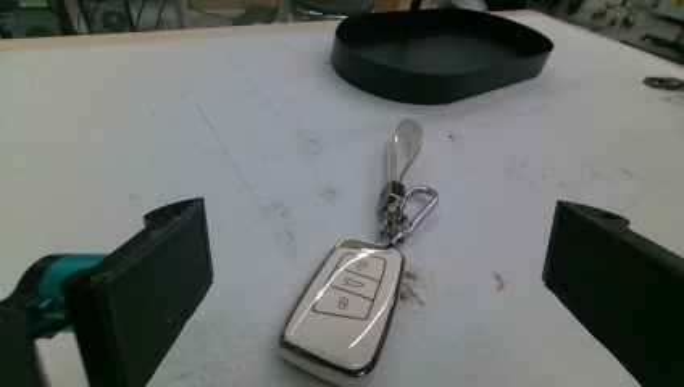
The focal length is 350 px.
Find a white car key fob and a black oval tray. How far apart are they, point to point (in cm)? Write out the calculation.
White car key fob: pixel (333, 334), depth ~ 14.0 cm
Black oval tray: pixel (428, 57), depth ~ 41.9 cm
Difference in the image plane ~ 24.4 cm
Depth difference = 41.9 - 14.0 = 27.9 cm
Distance = sqrt(difference in the image plane**2 + depth difference**2) = sqrt(24.4**2 + 27.9**2) = 37.1 cm
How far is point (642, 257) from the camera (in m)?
0.07
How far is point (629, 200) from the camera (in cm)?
26.0
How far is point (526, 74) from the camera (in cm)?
39.7
